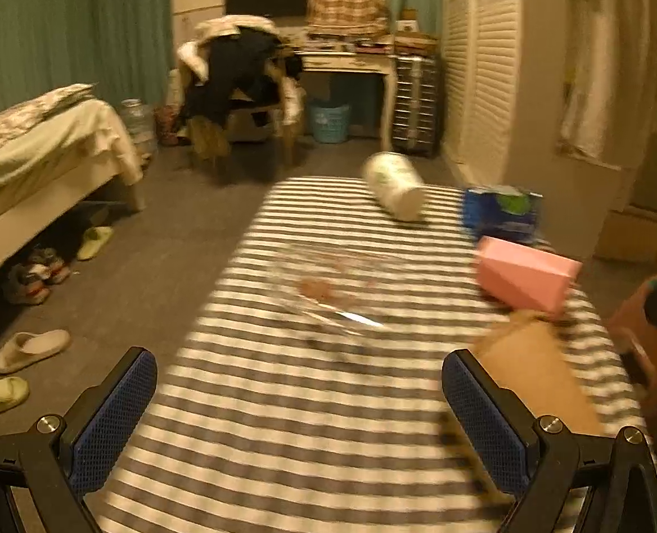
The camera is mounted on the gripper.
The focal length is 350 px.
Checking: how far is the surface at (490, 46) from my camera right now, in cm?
131.2 cm
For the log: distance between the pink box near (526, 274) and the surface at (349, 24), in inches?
96.1 in
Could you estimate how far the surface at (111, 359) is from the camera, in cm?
83.1 cm
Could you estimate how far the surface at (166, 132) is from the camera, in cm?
245.1 cm
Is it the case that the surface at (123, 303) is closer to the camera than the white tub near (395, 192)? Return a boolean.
false
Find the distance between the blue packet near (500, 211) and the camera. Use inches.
14.9 in
